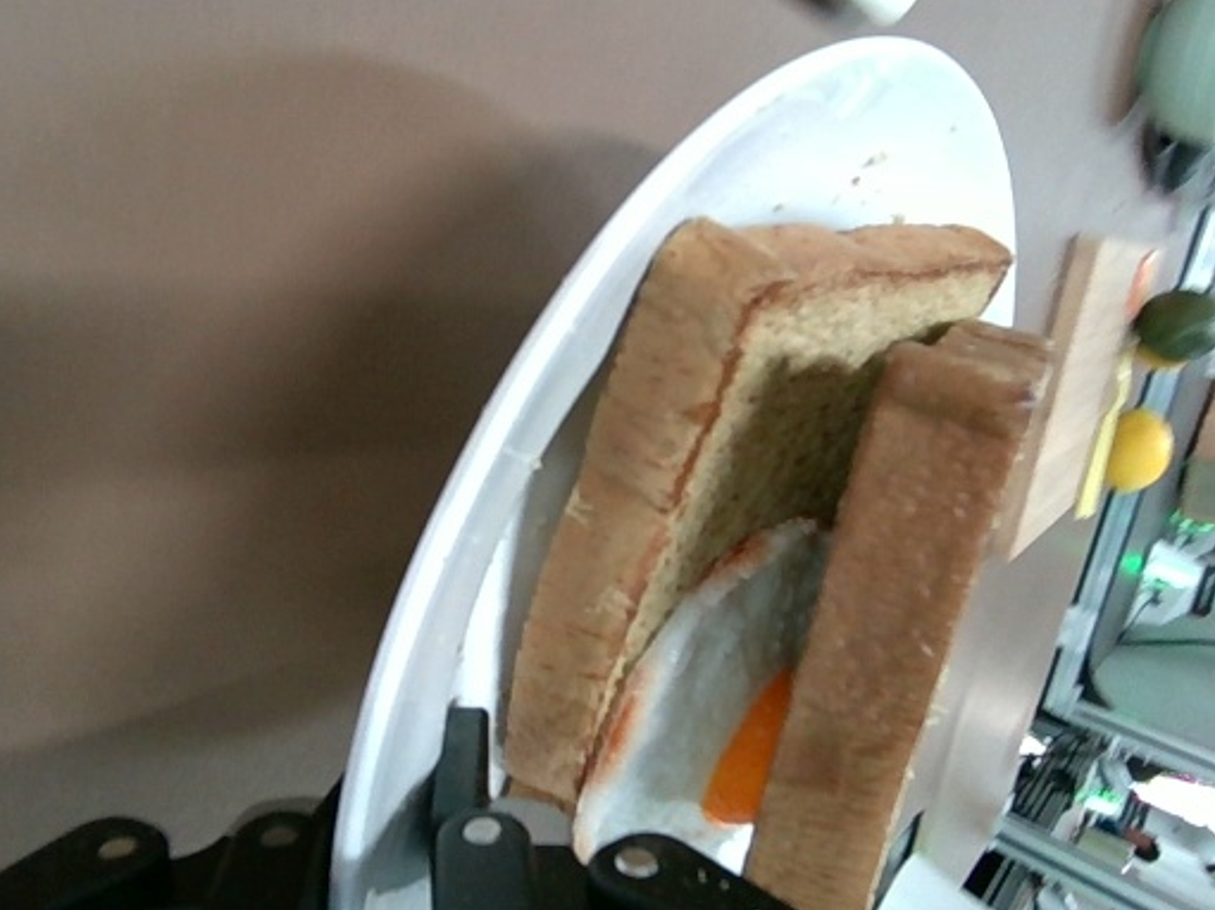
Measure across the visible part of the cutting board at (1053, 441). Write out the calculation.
Physical size ~ 25.0 cm
Edge pixels: (1017, 552), (1119, 240)
Size in pixels = sqrt((1119 - 1017)**2 + (552 - 240)**2) = 328 px
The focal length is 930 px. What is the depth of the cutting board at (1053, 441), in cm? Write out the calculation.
Distance from the camera = focal length * physical size / size in pixels = 930 * 25.0 / 328 = 70.9 cm
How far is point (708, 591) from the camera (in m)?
0.152
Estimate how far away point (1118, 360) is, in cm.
84.3
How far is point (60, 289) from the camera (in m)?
0.127
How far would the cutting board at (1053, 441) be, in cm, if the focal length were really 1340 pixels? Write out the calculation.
Distance from the camera = focal length * physical size / size in pixels = 1340 * 25.0 / 328 = 102.1 cm
